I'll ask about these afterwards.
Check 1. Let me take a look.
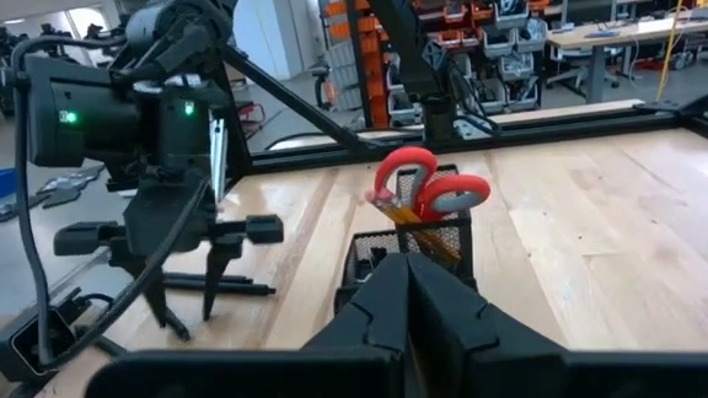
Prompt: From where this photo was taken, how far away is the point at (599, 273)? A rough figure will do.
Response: 13 inches.

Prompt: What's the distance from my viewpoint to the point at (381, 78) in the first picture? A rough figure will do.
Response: 103 inches.

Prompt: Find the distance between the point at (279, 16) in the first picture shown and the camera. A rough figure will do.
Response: 188 inches.

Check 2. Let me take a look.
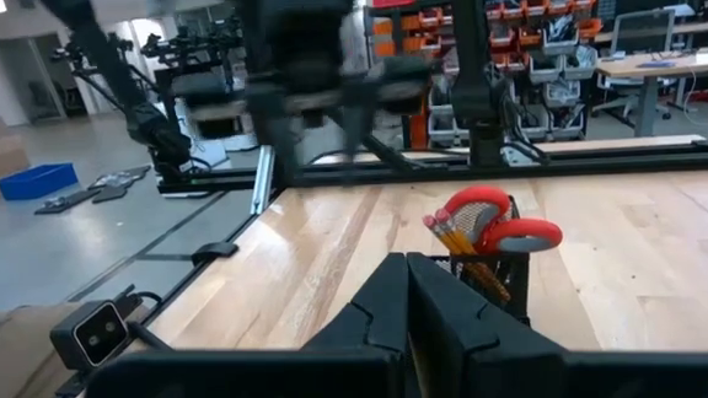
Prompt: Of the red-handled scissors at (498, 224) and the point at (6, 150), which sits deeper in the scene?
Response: The point at (6, 150).

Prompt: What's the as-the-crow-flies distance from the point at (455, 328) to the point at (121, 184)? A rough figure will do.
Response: 167 inches.

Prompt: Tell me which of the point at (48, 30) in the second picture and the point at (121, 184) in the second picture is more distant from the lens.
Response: The point at (48, 30) in the second picture.

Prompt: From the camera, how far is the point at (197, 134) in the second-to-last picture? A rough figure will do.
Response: 13 inches.

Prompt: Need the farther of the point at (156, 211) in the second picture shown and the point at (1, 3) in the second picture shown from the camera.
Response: The point at (1, 3) in the second picture shown.

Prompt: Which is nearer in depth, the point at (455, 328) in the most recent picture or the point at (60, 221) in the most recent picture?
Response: The point at (455, 328) in the most recent picture.

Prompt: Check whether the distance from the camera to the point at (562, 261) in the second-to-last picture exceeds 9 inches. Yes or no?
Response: Yes.

